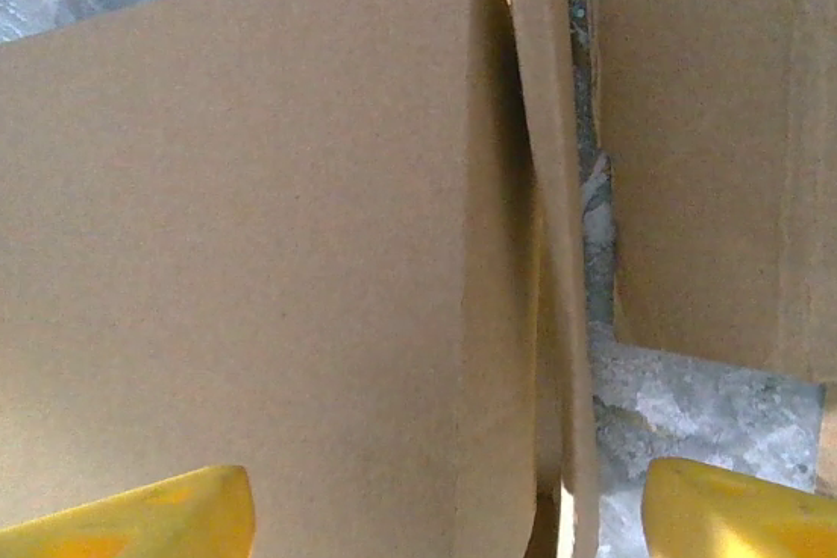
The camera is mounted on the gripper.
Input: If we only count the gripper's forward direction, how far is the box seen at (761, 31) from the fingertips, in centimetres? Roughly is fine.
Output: The forward distance from the fingertips along the gripper's axis to the box seen at (761, 31) is 6 cm.
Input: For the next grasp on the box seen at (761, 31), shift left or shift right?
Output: With the gripper as reference, the box seen at (761, 31) sits to the right.
